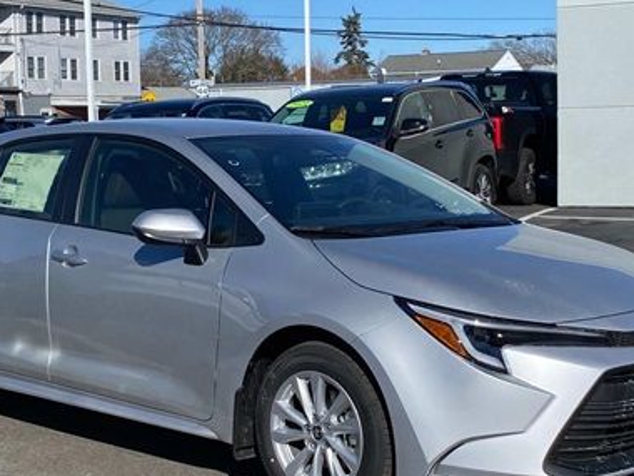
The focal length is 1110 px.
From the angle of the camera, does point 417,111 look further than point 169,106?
No

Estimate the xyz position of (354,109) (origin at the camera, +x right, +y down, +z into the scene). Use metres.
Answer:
(0.41, -1.41, 12.13)

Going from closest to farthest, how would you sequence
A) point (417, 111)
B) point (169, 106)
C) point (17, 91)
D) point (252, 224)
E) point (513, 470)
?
point (513, 470) → point (252, 224) → point (417, 111) → point (169, 106) → point (17, 91)

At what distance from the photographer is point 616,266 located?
471cm

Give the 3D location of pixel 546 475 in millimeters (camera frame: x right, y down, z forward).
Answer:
(822, 849, 3968)

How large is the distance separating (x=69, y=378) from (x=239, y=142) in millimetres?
1382

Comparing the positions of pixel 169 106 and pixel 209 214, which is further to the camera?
pixel 169 106

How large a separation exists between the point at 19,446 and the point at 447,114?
8258 mm

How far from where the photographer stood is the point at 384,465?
4147 millimetres

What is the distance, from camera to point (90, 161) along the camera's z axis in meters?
5.46

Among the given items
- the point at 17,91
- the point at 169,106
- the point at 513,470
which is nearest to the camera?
the point at 513,470

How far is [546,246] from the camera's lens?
487 centimetres

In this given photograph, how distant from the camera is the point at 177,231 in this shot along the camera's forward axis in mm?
4597

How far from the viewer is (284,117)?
12.8 m

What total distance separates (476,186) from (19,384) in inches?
331

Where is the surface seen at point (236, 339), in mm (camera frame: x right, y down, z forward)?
(-333, 418, 4549)

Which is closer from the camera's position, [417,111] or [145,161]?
[145,161]

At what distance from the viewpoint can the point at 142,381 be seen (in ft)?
16.2

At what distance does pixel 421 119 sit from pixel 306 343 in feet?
26.0

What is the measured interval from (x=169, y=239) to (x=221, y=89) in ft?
195

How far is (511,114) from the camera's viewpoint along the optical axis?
1616cm

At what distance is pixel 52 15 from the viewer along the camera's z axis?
7838 cm

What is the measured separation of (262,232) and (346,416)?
34.2 inches
